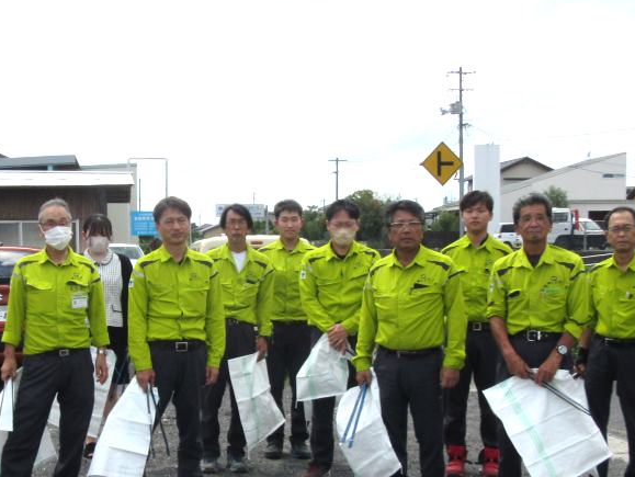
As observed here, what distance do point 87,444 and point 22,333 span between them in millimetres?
2164

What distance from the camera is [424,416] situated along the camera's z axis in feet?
17.6

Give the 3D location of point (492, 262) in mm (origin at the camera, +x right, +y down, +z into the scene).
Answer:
(1212, 180, 6680)

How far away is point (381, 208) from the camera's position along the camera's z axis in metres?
52.1

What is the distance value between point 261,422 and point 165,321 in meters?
1.38

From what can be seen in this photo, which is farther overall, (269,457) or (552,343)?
(269,457)

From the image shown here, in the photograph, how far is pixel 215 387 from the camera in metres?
6.75

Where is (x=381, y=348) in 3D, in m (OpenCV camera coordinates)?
(0.38, 0.66, 5.61)

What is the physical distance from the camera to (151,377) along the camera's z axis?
559 cm

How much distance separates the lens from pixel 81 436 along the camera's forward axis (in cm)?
547

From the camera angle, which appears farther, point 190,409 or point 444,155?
point 444,155

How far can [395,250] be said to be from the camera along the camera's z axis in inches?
222

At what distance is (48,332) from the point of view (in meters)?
5.32

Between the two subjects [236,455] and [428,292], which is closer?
[428,292]

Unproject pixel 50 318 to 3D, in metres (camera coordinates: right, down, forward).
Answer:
(-1.54, 0.46, 5.32)

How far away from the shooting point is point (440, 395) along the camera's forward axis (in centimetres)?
541

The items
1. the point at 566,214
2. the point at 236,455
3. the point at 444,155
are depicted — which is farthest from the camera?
the point at 566,214

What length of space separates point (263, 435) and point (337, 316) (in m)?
1.01

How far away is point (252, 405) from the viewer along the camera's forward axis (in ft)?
21.7

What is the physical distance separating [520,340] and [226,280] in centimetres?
230

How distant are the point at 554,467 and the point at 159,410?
2.38m

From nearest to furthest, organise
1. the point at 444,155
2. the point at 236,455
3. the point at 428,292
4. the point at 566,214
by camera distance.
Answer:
the point at 428,292 → the point at 236,455 → the point at 444,155 → the point at 566,214

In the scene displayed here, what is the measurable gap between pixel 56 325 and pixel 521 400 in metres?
2.68
